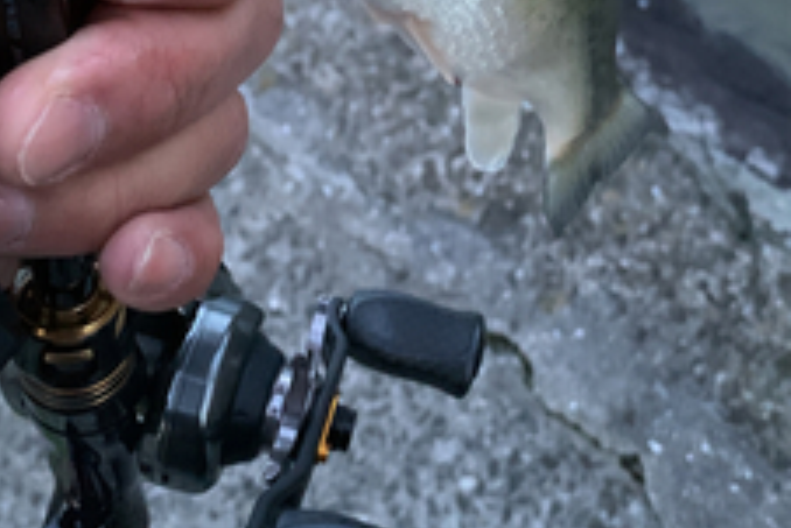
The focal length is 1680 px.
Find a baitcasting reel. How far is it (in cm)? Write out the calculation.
Pixel: (204, 431)
Edge pixels: (54, 491), (467, 389)
Size in the image = sqrt((467 - 54)**2 + (491 - 389)**2) = 425 px
Real size ~ 9.8 cm
Distance = focal length * real size / size in the image = 1680 * 9.8 / 425 = 38.7 cm
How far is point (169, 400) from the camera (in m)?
0.382
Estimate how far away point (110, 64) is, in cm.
35.2
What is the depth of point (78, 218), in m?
0.376
